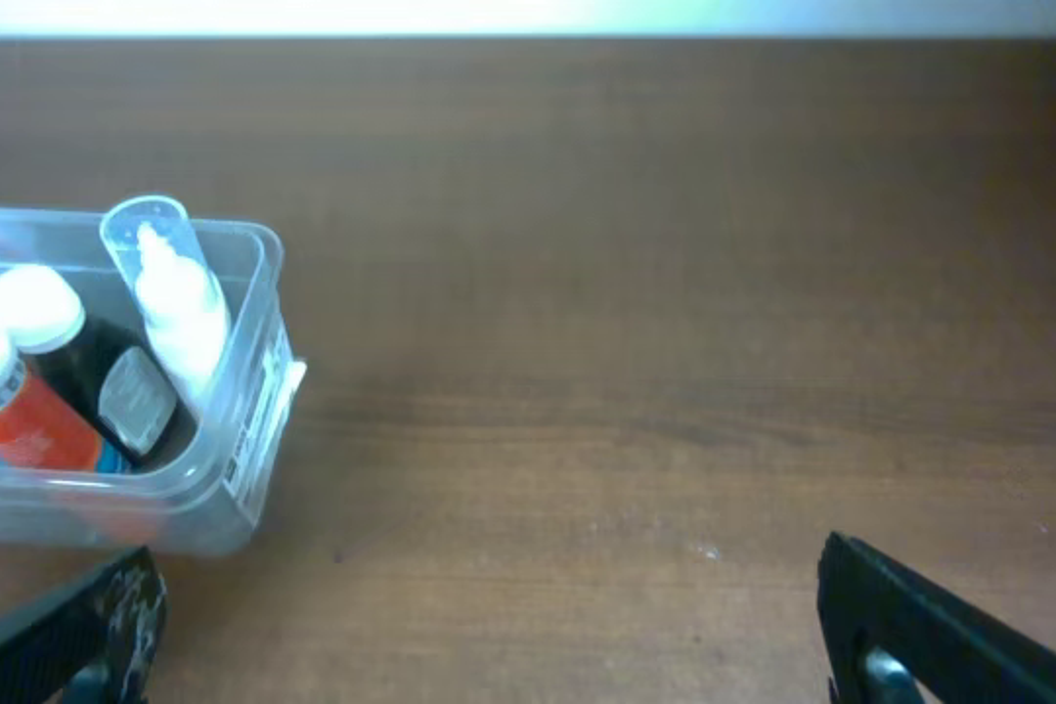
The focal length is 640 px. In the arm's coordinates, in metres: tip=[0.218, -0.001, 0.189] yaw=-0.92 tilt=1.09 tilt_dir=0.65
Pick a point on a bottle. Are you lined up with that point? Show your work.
Bottle: pixel (145, 225)
Spot straight below the gripper: below the image
Gap right in the image ≈ -0.114 m
Gap up in the image ≈ 0.144 m
Image right, in the arm's axes = (cos(yaw), sin(yaw)) = (cos(-0.92), sin(-0.92)) = (0.606, -0.796)
Image up, in the arm's axes = (-sin(yaw), cos(yaw)) = (0.796, 0.606)
Move = gap right * image right + gap up * image up = -0.114 * (0.606, -0.796) + 0.144 * (0.796, 0.606) = (0.046, 0.178) m
Goal = tip + move = (0.218, -0.001) + (0.046, 0.178) = (0.264, 0.177) m
Length of the move = sqrt(0.046^2 + 0.178^2) = 0.184 m
Lined up (within 0.02 m)? 0.184 >= 0.02, so no
